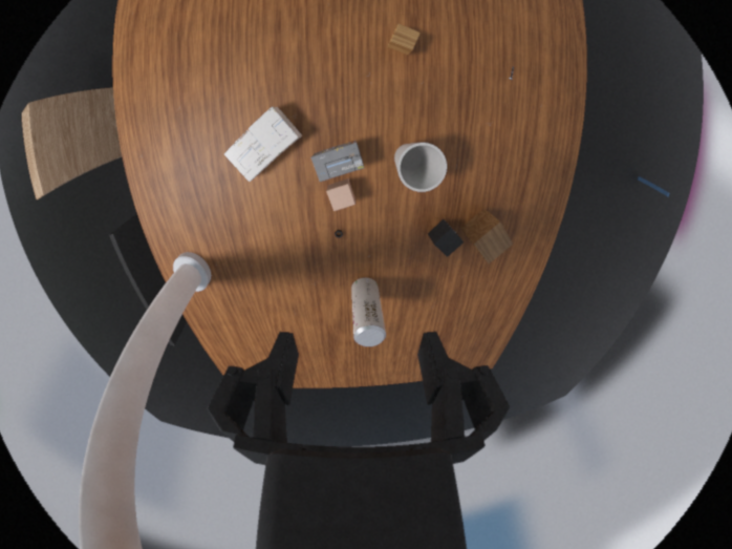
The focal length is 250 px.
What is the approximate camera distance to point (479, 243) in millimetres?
391

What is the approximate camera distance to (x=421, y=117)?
0.321m

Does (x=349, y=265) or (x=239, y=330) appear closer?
(x=349, y=265)

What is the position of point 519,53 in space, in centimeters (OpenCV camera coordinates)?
(25.9, -37.1, 24.1)

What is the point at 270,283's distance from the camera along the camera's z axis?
1.587 feet

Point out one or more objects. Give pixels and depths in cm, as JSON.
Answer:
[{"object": "block", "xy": [341, 194], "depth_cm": 35.5}, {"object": "box", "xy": [337, 161], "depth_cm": 31.8}, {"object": "cup", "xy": [421, 166], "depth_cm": 35.9}, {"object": "can", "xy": [367, 313], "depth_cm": 40.6}]

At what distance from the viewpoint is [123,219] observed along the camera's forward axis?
107.1 cm

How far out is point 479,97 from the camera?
0.298 m

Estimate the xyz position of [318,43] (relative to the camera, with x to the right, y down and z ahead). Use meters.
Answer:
(-0.068, -0.329, 0.242)

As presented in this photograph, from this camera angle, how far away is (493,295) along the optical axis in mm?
552

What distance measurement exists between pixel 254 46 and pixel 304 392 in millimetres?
2604

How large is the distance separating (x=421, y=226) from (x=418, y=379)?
539mm

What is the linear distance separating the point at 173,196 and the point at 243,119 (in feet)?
0.665

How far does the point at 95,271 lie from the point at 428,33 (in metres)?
2.692

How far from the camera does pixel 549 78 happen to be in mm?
260

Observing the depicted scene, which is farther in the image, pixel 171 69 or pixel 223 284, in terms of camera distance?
pixel 223 284

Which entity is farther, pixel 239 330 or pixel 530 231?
pixel 239 330

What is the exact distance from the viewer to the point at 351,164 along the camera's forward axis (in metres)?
0.322
